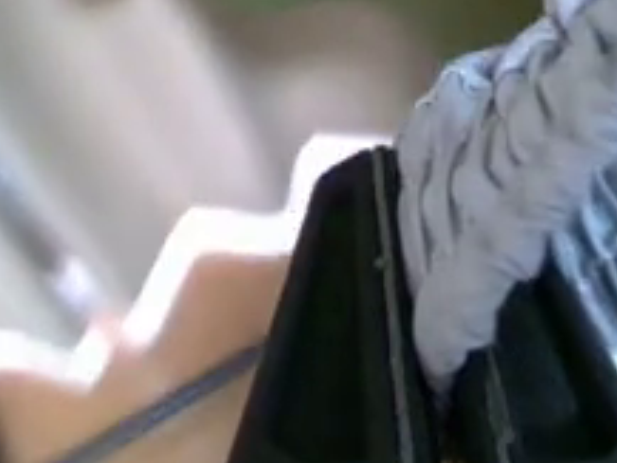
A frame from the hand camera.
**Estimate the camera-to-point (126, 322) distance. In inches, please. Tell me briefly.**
From the viewpoint of this photo, point (126, 322) is 39.7 inches away.

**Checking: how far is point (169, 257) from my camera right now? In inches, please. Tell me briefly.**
The depth of point (169, 257) is 40.6 inches.

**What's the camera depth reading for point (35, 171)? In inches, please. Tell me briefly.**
Point (35, 171) lies at roughly 32.7 inches from the camera.

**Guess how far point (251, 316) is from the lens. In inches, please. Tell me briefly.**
The distance between the lens and point (251, 316) is 39.2 inches.

